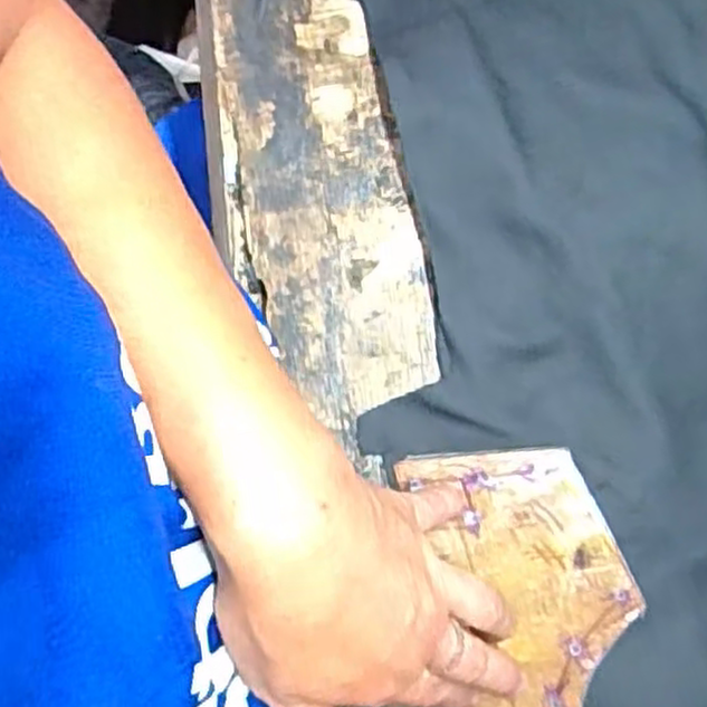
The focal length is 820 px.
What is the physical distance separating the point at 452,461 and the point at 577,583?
0.228 feet

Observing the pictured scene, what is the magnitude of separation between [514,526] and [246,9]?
267 mm

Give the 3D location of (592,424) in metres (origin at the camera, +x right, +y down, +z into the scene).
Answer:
(0.101, 0.029, 0.357)

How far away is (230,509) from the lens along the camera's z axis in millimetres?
242

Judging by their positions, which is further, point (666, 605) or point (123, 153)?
point (666, 605)

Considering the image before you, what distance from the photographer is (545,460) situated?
14.01 inches

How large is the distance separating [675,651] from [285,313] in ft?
0.696

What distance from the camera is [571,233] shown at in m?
0.358

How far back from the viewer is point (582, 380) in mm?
358

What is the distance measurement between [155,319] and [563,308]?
0.188 meters

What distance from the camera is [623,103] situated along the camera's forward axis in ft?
1.186

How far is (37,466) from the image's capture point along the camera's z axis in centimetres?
17.4

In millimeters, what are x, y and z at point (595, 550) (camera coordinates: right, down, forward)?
(99, 80, 352)

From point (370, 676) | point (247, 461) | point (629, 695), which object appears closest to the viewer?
point (247, 461)

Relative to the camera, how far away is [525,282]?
36.1cm

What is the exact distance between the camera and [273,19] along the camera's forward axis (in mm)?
379

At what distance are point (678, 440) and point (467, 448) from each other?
89 millimetres

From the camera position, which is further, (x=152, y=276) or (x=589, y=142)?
(x=589, y=142)

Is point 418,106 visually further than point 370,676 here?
Yes

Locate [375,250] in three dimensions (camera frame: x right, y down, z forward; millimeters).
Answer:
(10, -47, 371)

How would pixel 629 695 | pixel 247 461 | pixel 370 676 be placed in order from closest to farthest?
pixel 247 461
pixel 370 676
pixel 629 695

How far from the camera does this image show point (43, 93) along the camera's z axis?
254 mm

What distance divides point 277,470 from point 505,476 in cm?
14.2
